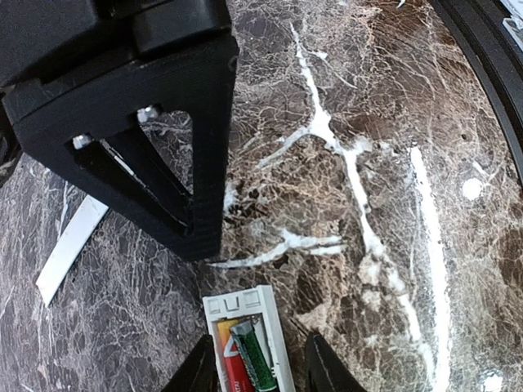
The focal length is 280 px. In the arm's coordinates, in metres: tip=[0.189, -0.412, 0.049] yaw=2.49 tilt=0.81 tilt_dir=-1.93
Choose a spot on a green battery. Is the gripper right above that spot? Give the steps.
Green battery: pixel (243, 334)
Going straight down, the gripper lands at: (272, 338)
Gap right in the image: about -0.013 m
Gap up in the image: about 0.002 m
Image right, in the arm's axes = (cos(yaw), sin(yaw)) = (cos(2.49), sin(2.49)) = (-0.795, 0.606)
Image up, in the arm's axes = (-sin(yaw), cos(yaw)) = (-0.606, -0.795)
Move = gap right * image right + gap up * image up = -0.013 * (-0.795, 0.606) + 0.002 * (-0.606, -0.795) = (0.009, -0.009) m
New position = tip + move = (0.189, -0.412) + (0.009, -0.009) = (0.198, -0.421) m
Length of the move = sqrt(0.009^2 + (-0.009)^2) = 0.013 m
Lined up (within 0.02 m)? 0.013 < 0.02, so yes
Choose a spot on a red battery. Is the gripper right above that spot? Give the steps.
Red battery: pixel (237, 373)
Going straight down, the gripper lands at: (272, 338)
Gap right in the image: about -0.015 m
Gap up in the image: about -0.017 m
Image right, in the arm's axes = (cos(yaw), sin(yaw)) = (cos(2.49), sin(2.49)) = (-0.795, 0.606)
Image up, in the arm's axes = (-sin(yaw), cos(yaw)) = (-0.606, -0.795)
Move = gap right * image right + gap up * image up = -0.015 * (-0.795, 0.606) + (-0.017) * (-0.606, -0.795) = (0.022, 0.004) m
New position = tip + move = (0.189, -0.412) + (0.022, 0.004) = (0.211, -0.408) m
Length of the move = sqrt(0.022^2 + 0.004^2) = 0.022 m
Lined up (within 0.02 m)? 0.022 >= 0.02, so no
